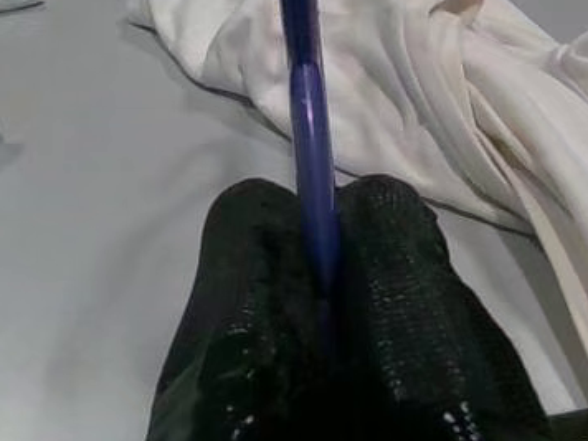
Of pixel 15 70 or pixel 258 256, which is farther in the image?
pixel 15 70

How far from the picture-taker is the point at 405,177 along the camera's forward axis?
24.3cm

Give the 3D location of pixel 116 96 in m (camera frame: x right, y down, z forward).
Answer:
(-0.085, -0.059, 0.314)

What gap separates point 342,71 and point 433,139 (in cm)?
5.8

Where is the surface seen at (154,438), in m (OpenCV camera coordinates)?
(-0.013, 0.020, 0.063)

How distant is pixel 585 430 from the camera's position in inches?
7.01

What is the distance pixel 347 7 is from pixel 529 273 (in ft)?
0.515

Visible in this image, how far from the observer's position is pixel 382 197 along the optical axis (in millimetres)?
82

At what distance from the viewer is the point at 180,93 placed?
1.026 ft

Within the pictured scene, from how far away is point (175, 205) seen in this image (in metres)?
0.248

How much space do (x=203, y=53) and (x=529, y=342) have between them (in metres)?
0.208

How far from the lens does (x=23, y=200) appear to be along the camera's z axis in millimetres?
253

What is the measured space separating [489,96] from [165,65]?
0.170m

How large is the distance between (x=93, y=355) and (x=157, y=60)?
191 millimetres

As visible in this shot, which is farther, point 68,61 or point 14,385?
point 68,61

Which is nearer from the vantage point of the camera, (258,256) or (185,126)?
(258,256)

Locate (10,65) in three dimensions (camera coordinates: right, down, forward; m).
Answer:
(-0.151, -0.083, 0.346)

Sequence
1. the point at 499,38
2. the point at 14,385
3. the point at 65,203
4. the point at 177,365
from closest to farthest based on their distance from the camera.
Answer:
the point at 177,365
the point at 14,385
the point at 65,203
the point at 499,38

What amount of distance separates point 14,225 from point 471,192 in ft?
0.541

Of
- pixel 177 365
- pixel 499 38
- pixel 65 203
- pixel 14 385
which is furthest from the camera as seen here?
pixel 499 38

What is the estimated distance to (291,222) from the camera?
0.082 metres

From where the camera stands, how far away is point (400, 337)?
0.063 m

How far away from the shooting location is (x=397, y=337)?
63 mm
